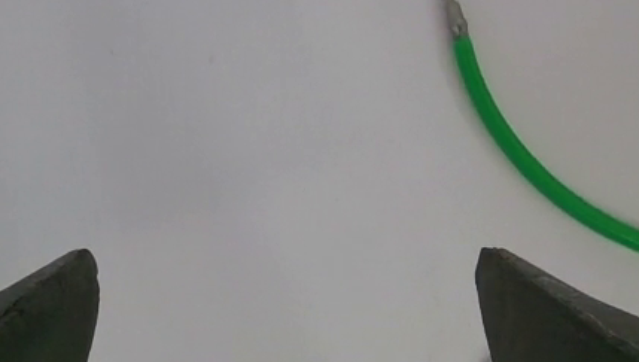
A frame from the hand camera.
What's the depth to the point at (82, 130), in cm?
42.4
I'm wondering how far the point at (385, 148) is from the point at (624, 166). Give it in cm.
13.4
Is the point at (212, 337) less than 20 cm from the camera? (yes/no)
No
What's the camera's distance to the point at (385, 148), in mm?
388
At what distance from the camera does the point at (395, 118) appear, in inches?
15.4
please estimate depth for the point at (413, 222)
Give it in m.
0.374
